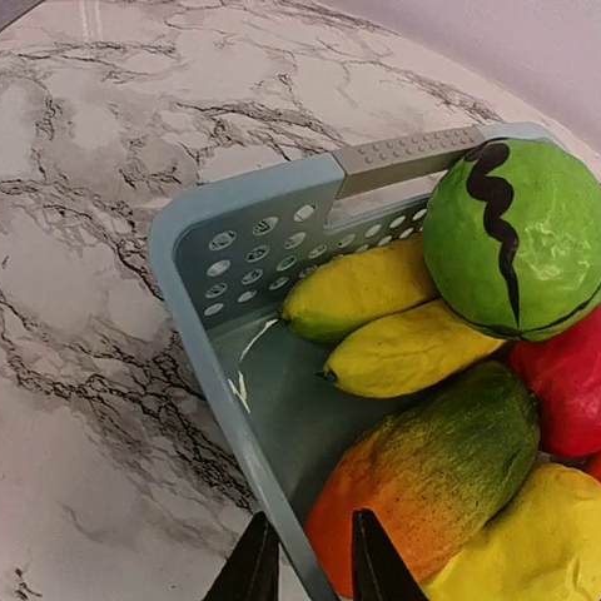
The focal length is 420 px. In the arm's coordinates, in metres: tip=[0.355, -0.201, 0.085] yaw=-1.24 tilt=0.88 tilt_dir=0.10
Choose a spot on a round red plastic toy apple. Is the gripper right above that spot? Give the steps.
Round red plastic toy apple: pixel (585, 374)
Going straight down, the gripper lands at: (266, 510)
Offset right in the picture ≈ 0.112 m
Offset up in the picture ≈ 0.042 m
Picture right, in the arm's axes = (cos(yaw), sin(yaw)) = (cos(-1.24), sin(-1.24)) = (0.325, -0.946)
Picture up, in the arm's axes = (-sin(yaw), cos(yaw)) = (0.946, 0.325)
Move = offset right × picture right + offset up × picture up = 0.112 × (0.325, -0.946) + 0.042 × (0.946, 0.325) = (0.076, -0.092) m
Goal = tip + move = (0.355, -0.201) + (0.076, -0.092) = (0.431, -0.293) m
Length of the move = √(0.076² + (-0.092)²) = 0.119 m
Lined up (within 0.02 m)? 0.119 ≥ 0.02, so no
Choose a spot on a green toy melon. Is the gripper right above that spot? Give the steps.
Green toy melon: pixel (521, 238)
Going straight down, the gripper lands at: (266, 510)
Offset right in the picture ≈ 0.060 m
Offset up in the picture ≈ 0.076 m
Picture right, in the arm's axes = (cos(yaw), sin(yaw)) = (cos(-1.24), sin(-1.24)) = (0.325, -0.946)
Picture up, in the arm's axes = (-sin(yaw), cos(yaw)) = (0.946, 0.325)
Move = offset right × picture right + offset up × picture up = 0.060 × (0.325, -0.946) + 0.076 × (0.946, 0.325) = (0.091, -0.032) m
Goal = tip + move = (0.355, -0.201) + (0.091, -0.032) = (0.446, -0.233) m
Length of the move = √(0.091² + (-0.032)²) = 0.096 m
Lined up (within 0.02 m)? 0.096 ≥ 0.02, so no
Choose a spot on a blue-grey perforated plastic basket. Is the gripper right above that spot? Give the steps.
Blue-grey perforated plastic basket: pixel (237, 238)
Going straight down, the gripper lands at: (266, 510)
Offset right in the picture ≈ -0.021 m
Offset up in the picture ≈ 0.082 m
Picture right, in the arm's axes = (cos(yaw), sin(yaw)) = (cos(-1.24), sin(-1.24)) = (0.325, -0.946)
Picture up, in the arm's axes = (-sin(yaw), cos(yaw)) = (0.946, 0.325)
Move = offset right × picture right + offset up × picture up = -0.021 × (0.325, -0.946) + 0.082 × (0.946, 0.325) = (0.071, 0.047) m
Goal = tip + move = (0.355, -0.201) + (0.071, 0.047) = (0.426, -0.154) m
Length of the move = √(0.071² + 0.047²) = 0.085 m
Lined up (within 0.02 m)? 0.085 ≥ 0.02, so no
